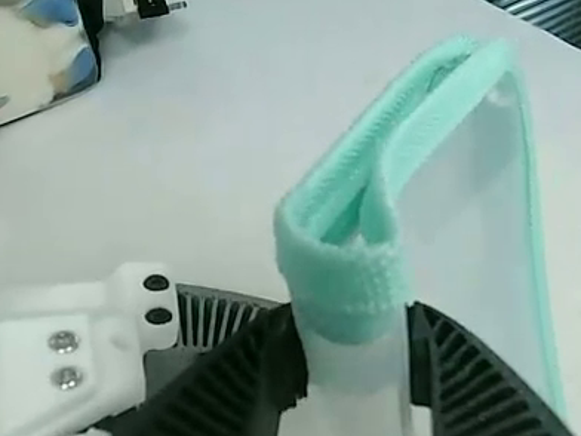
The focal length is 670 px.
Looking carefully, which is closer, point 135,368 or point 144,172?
point 135,368

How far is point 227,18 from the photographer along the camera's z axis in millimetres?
548

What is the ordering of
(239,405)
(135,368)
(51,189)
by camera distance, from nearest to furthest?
(239,405) → (135,368) → (51,189)

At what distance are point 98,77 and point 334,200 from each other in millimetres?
411

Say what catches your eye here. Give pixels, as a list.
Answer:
- pouch (467, 162)

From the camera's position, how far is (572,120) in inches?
17.18

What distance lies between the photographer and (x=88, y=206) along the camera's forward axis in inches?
16.19

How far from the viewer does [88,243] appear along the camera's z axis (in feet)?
1.285

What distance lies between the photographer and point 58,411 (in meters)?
0.144

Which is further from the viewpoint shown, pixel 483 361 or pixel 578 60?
pixel 578 60

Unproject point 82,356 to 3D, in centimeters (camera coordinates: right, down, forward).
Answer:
(-4.5, 3.0, 15.3)

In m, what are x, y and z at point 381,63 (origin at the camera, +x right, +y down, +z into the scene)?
(0.068, -0.115, 0.495)

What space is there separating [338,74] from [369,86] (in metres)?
0.027

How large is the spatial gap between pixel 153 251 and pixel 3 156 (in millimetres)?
134

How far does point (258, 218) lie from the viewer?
0.396 metres

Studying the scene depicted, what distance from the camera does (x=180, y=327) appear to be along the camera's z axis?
18.6 centimetres

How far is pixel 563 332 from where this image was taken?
329 millimetres

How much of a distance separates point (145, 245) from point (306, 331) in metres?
0.275
